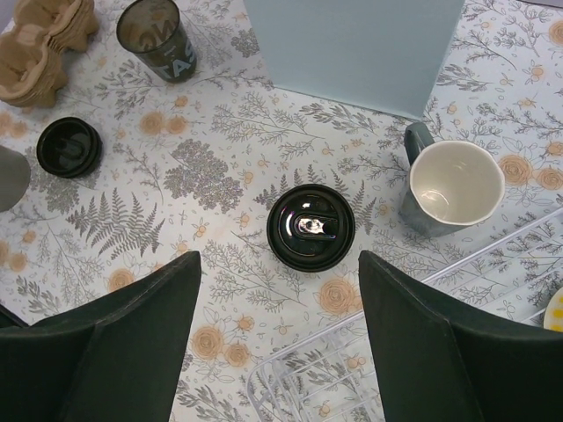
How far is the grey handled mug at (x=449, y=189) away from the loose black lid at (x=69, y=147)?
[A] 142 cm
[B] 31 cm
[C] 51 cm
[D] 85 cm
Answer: C
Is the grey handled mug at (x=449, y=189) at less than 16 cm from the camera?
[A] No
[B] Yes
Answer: A
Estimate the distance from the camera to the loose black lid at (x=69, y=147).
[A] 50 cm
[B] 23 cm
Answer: A
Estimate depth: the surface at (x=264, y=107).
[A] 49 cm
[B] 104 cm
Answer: A
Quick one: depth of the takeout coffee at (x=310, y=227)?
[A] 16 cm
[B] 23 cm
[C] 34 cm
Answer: C
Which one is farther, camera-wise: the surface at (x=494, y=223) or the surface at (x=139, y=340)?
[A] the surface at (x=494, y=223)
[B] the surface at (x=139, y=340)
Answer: A
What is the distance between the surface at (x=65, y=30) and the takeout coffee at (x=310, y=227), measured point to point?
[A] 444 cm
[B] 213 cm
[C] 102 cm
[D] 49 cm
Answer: D
